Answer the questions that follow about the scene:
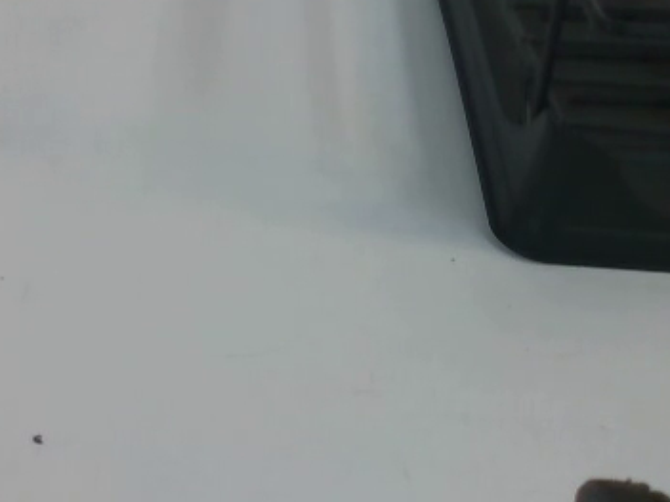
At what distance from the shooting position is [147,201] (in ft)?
1.235

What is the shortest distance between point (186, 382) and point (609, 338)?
0.123 metres

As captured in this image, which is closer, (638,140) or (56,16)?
(638,140)

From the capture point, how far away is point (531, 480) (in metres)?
0.300

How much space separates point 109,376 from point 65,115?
5.08 inches

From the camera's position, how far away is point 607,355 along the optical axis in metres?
0.336

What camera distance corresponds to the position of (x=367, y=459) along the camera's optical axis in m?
0.302

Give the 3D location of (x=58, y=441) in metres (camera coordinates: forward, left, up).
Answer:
(0.299, 0.073, -0.050)

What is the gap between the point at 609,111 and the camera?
0.412m

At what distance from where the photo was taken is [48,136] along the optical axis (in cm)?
39.9

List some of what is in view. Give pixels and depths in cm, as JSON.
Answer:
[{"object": "white table", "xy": [100, 327], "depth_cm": 33.1}, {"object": "rack", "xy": [613, 191], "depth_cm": 35.1}]

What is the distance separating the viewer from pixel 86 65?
1.427 ft

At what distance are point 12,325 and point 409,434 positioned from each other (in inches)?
4.64

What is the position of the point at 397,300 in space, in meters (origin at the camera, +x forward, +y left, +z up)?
(0.349, -0.019, -0.015)

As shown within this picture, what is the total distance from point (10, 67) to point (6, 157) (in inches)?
2.19

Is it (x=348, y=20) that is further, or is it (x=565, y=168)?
(x=348, y=20)

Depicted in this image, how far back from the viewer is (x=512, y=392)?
0.323m

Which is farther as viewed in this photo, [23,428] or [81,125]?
[81,125]
